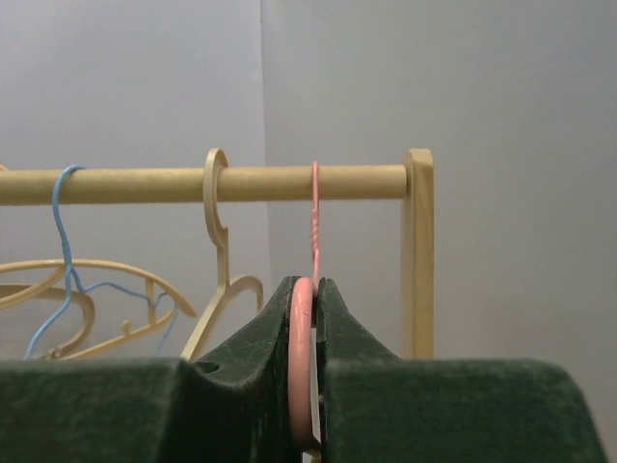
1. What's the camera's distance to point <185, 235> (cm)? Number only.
66.7
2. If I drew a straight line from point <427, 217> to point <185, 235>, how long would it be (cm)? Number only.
45.8
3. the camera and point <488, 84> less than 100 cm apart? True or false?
True.
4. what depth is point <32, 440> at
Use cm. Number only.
3.1
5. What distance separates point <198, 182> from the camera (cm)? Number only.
34.0
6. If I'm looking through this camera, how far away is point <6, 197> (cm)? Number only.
33.7
